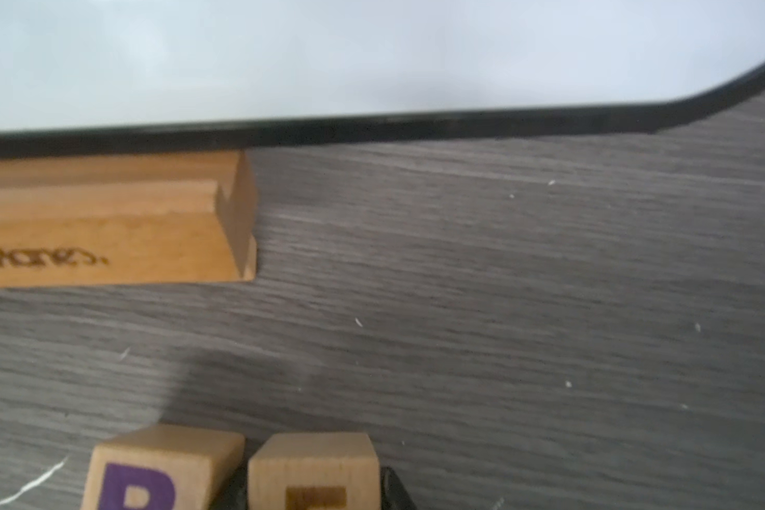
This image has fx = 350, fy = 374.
left/right distance from the fingertips to the wooden stand at [114, 218]
I need it in centimetres. Write numbers in words. Four centimetres to the left
Up or down from the gripper's aim in the wrist cam: how far to the wooden stand at [114, 218] in centimetres? Write numbers in words. Seven centimetres up
